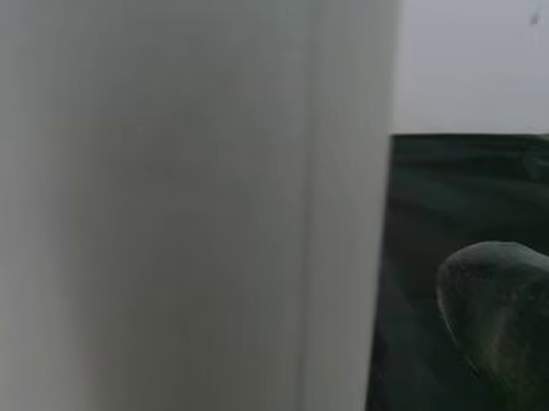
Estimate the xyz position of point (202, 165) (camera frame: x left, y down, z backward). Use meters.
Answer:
(0.008, -0.004, -0.065)

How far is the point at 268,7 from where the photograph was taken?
2.51 inches

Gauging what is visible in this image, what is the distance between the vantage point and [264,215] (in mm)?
71

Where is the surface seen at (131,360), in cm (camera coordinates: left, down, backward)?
(1.8, 1.9, -6.9)

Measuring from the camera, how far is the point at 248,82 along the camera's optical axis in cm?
6.4

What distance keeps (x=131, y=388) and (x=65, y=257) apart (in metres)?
0.019

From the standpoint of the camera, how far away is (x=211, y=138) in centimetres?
6.4

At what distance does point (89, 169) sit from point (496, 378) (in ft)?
0.195

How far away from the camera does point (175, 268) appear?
2.64 inches

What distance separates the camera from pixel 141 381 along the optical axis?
0.231ft

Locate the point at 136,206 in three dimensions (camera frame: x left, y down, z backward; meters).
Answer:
(0.016, 0.000, -0.064)

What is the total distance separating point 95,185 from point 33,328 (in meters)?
0.022

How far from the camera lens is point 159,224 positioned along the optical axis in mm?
65

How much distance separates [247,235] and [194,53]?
2.2cm

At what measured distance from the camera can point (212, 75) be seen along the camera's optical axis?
6.2 cm

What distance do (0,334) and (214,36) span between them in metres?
0.047

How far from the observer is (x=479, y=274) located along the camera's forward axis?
0.088 metres
